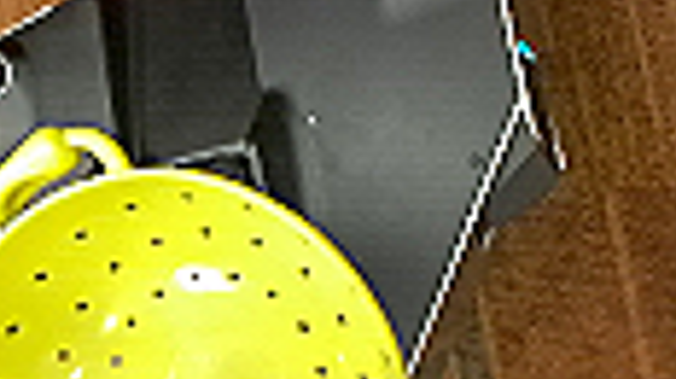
Does the pale yellow-green bowl located at [160, 329] lie beyond 0.073 m of the camera? True or false?
True.
How far does the pale yellow-green bowl located at [160, 329] sit from point [492, 125] in meters? Leave out the unit.
0.31
What's the distance from my viewpoint to point [568, 55] in meters? Leave out the unit.
0.64
Find which of point [259, 72] and point [90, 125] lies farther from the camera.
point [90, 125]
